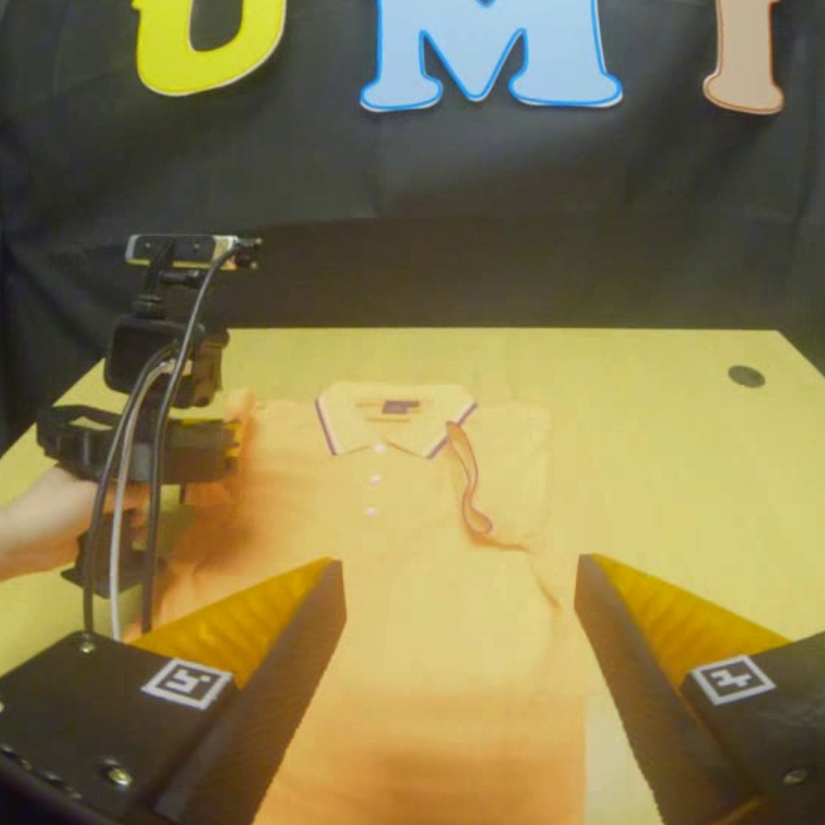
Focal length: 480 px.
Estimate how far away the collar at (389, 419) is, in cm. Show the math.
Real span ≈ 15.6 cm
Endpoints: (318, 417), (459, 422)
Span in the image = √((459 - 318)² + (422 - 417)²) = 141 px
Distance from the camera = focal length · real span / span in the image = 480 · 15.6 / 141 = 53.1 cm
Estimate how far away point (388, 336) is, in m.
0.688
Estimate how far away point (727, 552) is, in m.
0.330
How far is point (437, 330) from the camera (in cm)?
70.0
